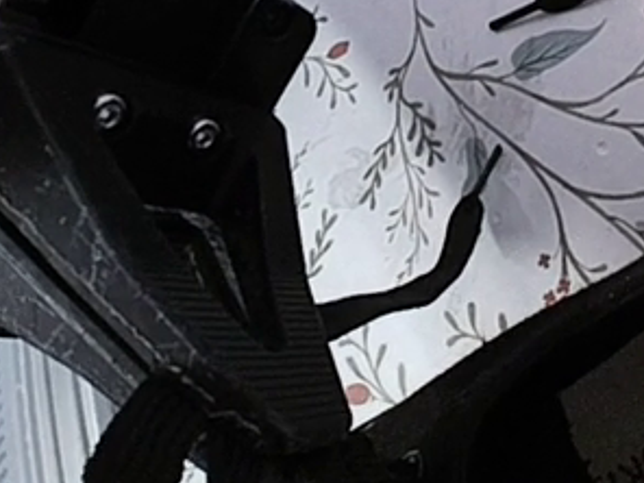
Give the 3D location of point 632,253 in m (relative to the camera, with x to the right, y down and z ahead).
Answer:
(0.077, 0.004, 0.174)

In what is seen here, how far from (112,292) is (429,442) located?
0.067 metres

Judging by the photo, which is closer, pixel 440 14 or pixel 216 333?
pixel 216 333

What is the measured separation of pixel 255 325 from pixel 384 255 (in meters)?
0.120

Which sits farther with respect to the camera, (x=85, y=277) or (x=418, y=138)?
(x=418, y=138)

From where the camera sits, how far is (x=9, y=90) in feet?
0.355

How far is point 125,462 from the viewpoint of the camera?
0.085m

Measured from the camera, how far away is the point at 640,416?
0.467 feet

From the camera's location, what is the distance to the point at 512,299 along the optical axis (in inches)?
7.72

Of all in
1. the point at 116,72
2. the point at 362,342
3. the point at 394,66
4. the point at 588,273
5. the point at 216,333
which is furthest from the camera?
the point at 394,66

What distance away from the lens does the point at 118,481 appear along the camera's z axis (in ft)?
0.273

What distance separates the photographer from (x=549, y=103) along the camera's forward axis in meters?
0.204

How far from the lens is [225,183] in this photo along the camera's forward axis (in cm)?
14.2

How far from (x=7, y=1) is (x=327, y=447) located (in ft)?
0.314

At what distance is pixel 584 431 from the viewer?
14.9cm

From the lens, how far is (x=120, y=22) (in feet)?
0.431

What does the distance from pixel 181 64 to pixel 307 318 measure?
59 mm

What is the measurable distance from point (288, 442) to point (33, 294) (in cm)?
4.6

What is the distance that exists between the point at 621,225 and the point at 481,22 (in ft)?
0.293

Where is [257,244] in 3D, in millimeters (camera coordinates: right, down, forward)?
(-11, 1, 130)

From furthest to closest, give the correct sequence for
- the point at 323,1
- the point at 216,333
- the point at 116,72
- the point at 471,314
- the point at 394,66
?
1. the point at 323,1
2. the point at 394,66
3. the point at 471,314
4. the point at 116,72
5. the point at 216,333

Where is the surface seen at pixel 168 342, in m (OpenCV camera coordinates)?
(-0.021, 0.014, 0.099)

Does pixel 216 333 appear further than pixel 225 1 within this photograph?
No
